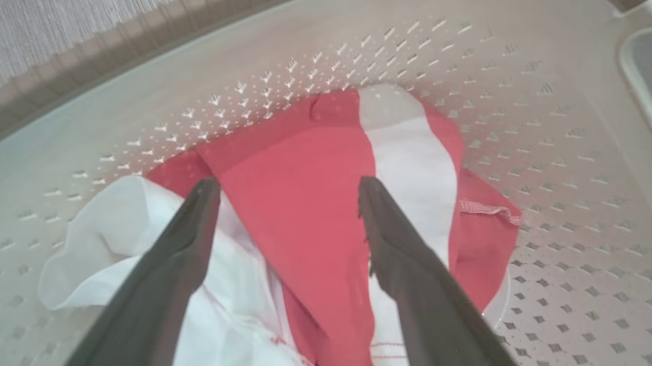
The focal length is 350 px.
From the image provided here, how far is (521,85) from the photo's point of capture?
0.160m

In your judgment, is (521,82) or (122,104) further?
(521,82)

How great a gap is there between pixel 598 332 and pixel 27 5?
412 mm

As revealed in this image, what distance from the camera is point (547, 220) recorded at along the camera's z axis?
0.630 ft

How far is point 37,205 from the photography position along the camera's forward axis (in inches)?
4.86

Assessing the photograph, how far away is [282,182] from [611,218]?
0.147 m

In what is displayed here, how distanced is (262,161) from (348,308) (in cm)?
7.6

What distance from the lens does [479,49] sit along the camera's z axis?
0.155 m

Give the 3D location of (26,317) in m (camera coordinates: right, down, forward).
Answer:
(-0.134, 0.061, 0.148)

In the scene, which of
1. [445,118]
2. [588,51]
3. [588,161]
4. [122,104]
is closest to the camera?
[122,104]

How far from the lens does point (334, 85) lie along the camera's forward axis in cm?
17.3

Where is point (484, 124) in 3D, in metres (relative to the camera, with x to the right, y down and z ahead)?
(0.083, -0.032, 0.188)

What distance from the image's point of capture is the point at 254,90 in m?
0.145

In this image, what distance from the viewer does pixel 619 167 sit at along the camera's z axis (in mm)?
148

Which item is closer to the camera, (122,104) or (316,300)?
(122,104)

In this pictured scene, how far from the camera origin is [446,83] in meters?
0.178

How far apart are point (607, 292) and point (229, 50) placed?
0.203m
